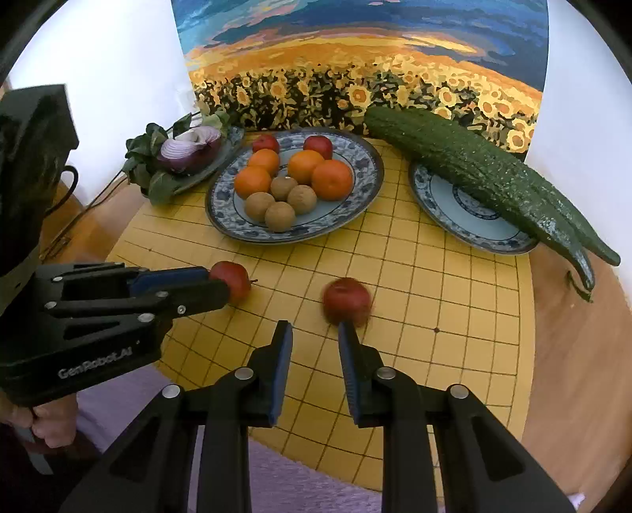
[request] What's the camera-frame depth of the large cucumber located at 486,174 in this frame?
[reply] about 149 millimeters
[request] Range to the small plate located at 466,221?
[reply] about 179 millimeters
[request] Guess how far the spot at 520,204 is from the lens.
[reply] about 135 millimeters
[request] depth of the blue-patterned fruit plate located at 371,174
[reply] about 209 millimeters
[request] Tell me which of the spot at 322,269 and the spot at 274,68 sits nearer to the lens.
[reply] the spot at 322,269
